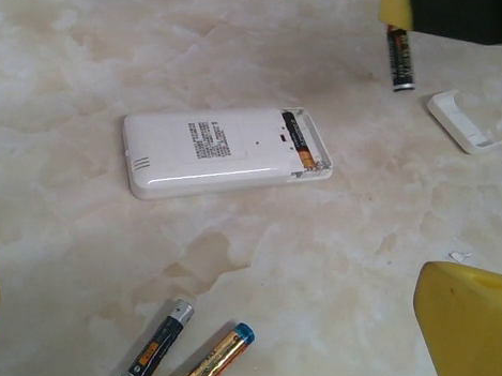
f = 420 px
<question>Should a rope on the loose white battery cover at pixel (468, 121) be pulled rightwards to centre it in the frame?</question>
<answer>no</answer>
<question>Plotting raw top-origin pixel (x, y) centers on a standard y-up chart, which point sits nearer the chart's bottom, the slim dark battery at pixel (399, 60) or the remote control at pixel (210, 151)?</question>
<answer>the slim dark battery</answer>
<question>If this image were rotated 180 degrees, on which side of the remote control at pixel (210, 151) would the slim dark battery at pixel (399, 60) be, right or left?</question>
<answer>left</answer>
<question>For a grab at the centre of this view, which way should the robot correct to get the loose white battery cover at pixel (468, 121), right or left?</question>
<answer>right</answer>
<question>From this camera angle, which side of the remote control at pixel (210, 151) should you search to find the slim dark battery at pixel (399, 60): left or right?</question>
<answer>right</answer>
